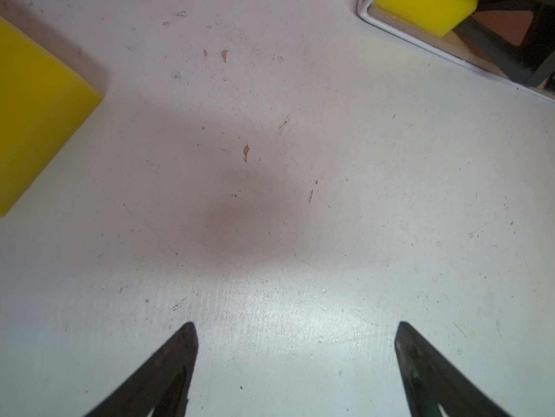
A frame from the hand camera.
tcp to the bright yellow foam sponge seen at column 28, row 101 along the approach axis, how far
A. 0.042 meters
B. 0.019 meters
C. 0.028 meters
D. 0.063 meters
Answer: D.
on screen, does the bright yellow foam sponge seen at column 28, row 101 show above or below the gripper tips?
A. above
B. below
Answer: A.
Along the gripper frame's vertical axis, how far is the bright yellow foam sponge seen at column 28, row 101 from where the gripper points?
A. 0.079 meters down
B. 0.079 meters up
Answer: B.
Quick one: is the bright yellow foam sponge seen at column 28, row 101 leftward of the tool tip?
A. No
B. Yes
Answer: B.
